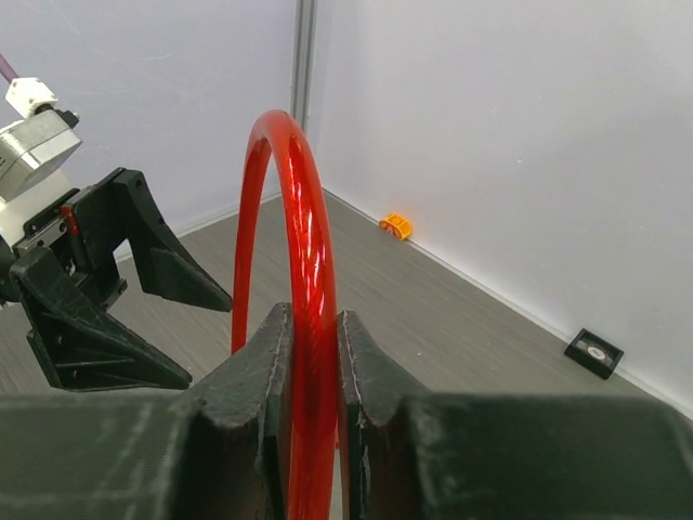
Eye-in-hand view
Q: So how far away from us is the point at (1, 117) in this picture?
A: 623 mm
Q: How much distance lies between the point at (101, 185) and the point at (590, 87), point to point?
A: 626 mm
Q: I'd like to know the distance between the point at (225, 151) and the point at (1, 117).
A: 398 mm
